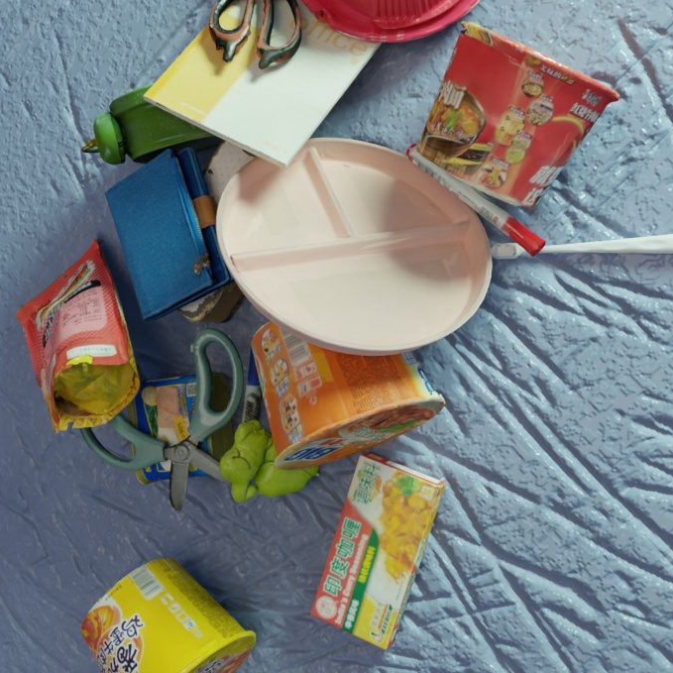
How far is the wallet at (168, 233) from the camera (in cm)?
82.3
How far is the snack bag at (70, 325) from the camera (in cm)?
87.4
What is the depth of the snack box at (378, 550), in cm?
81.2
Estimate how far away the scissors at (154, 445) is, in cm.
84.0
